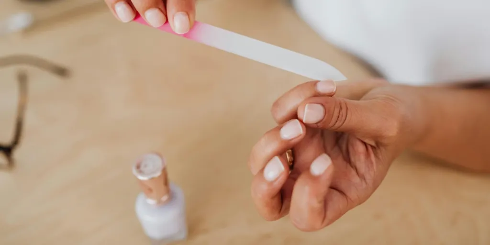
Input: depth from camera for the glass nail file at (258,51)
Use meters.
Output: approx. 0.352 m
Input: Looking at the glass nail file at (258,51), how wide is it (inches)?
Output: approx. 0.5 in
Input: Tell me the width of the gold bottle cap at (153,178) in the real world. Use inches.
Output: approx. 0.7 in
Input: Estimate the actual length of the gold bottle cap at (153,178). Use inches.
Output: approx. 1.2 in
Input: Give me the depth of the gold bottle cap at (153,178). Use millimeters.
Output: approx. 351 mm
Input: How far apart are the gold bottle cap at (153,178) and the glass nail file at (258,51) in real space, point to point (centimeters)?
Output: approx. 9.7 cm
